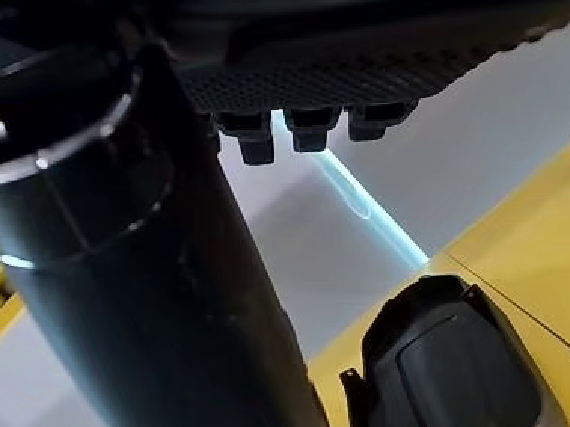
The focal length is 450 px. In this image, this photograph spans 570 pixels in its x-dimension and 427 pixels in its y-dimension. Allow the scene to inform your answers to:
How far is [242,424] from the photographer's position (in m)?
0.070

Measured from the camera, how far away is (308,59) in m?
0.063

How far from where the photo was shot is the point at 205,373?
0.065 metres

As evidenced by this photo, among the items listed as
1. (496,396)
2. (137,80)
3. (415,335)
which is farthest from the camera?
(415,335)

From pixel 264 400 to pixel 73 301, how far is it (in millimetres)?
33

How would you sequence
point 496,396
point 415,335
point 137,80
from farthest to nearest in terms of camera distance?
point 415,335, point 496,396, point 137,80

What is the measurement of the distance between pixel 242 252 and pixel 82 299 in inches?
0.91

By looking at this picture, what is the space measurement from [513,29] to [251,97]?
0.037m

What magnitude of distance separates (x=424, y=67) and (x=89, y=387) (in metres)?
0.068

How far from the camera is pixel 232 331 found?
0.066 meters

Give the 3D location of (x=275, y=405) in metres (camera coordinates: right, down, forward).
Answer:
(-0.002, 0.031, 0.072)

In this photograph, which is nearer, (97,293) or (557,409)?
(97,293)

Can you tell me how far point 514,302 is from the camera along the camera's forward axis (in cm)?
40.0

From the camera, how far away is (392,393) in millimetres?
380

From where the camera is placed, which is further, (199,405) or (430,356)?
(430,356)

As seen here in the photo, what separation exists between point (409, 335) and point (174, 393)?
0.425 meters

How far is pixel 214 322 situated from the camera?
0.064 metres

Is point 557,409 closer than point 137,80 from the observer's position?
No

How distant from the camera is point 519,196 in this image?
1.832 ft

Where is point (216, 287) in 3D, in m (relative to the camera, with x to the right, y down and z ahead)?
(-0.010, 0.010, 0.064)

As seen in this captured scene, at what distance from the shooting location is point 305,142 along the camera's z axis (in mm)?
143

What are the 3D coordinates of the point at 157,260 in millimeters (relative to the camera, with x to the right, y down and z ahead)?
(-17, 6, 59)
